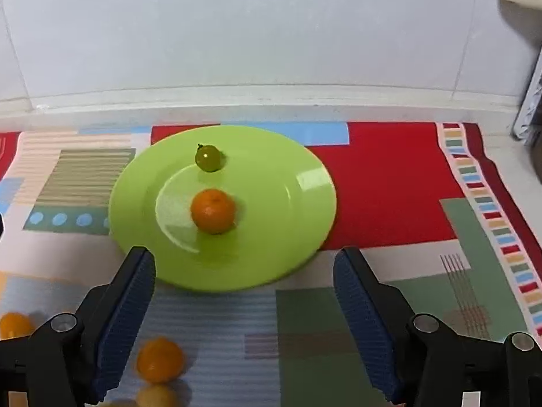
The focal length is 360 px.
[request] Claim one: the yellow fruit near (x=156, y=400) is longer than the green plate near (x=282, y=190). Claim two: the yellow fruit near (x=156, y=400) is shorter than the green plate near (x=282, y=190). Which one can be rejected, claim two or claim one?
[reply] claim one
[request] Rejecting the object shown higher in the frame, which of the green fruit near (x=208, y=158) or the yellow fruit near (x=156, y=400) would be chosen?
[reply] the yellow fruit
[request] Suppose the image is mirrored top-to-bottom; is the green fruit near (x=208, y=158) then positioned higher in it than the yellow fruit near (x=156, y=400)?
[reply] no
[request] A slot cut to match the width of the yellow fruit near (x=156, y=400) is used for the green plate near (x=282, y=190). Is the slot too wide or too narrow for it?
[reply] too narrow
